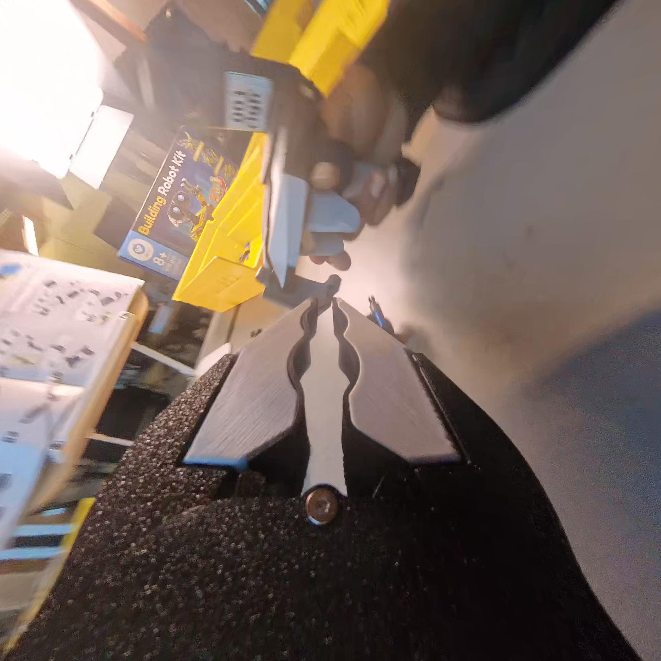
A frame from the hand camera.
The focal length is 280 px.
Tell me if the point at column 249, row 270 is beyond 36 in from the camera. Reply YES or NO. NO
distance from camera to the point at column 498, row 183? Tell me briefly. Estimated at 7.8 in.
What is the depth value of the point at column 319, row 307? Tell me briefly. The depth is 6.4 in.
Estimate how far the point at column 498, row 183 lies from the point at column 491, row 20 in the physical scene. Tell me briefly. Best guess: 4.4 in.
